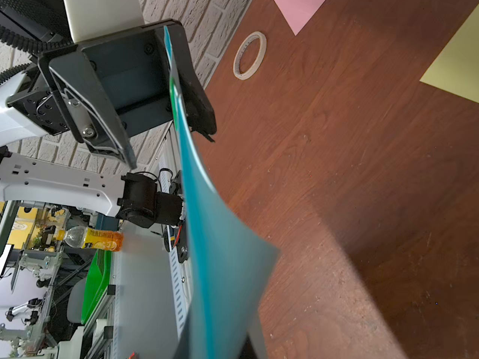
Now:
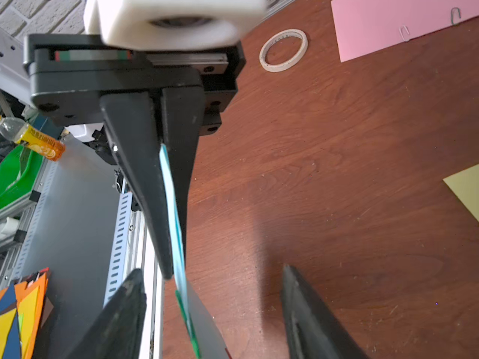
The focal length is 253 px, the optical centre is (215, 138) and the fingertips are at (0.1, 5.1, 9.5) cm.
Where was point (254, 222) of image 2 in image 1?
[276, 219]
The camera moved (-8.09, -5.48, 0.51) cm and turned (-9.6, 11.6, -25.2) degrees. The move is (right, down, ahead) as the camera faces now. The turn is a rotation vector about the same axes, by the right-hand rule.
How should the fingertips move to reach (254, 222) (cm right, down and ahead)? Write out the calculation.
Same point in image 1: (276, 219)
Lens distortion: small
Without the rotation = (276, 219) rotated by (9.6, -11.6, 25.2) degrees = (195, 181)
Shift in x = 195 − 254 = -59 px
Pixels from centre = 195 − 215 = -20 px
Depth = (focal length × move right − pixels from centre × move ahead) / shift = (253 × (-8.09) − (-20) × 0.51) / (-59) = (-2046.77 − (-10.2)) / (-59) = -2036.57 / (-59) = 34.5 cm
Right of the camera ≈ 5.3 cm
Down from the camera ≈ 10.7 cm
Offset = (right, down, depth) − fingertips = (5.3, 10.7, 34.5) − (0.1, 5.1, 9.5) = (5.2, 5.6, 25.0) cm
Between the fingers? no
